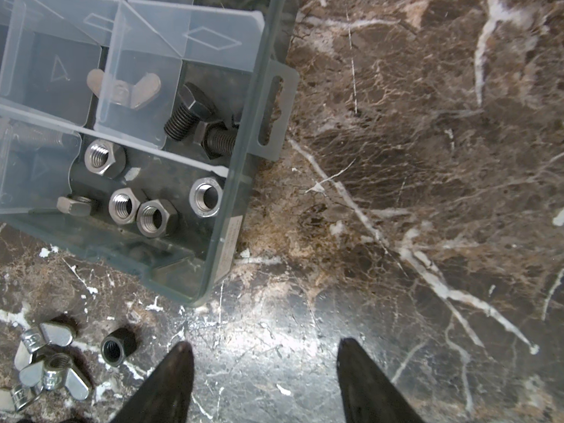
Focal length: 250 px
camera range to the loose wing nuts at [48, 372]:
18.2cm
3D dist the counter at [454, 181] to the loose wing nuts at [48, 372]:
30.3cm
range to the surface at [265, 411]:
17.0cm
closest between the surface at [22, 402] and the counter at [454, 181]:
the counter at [454, 181]
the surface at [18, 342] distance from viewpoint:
21.0cm
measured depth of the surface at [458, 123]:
14.8cm
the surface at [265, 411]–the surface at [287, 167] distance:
15.2cm
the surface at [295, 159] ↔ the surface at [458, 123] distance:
9.2cm
